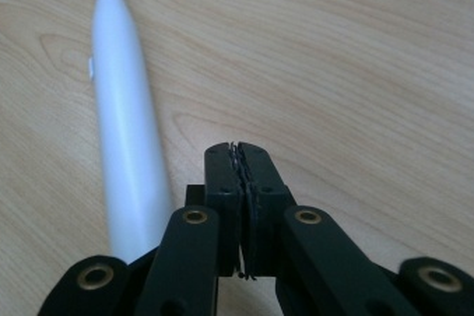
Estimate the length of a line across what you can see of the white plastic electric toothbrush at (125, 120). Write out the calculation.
Physical size ≈ 2.5 cm
Opposite edges: (99, 123), (153, 117)
Apparent size = √((153 - 99)² + (123 - 117)²) = 54 px
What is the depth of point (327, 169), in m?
0.133
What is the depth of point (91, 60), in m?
0.160
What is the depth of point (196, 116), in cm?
14.8
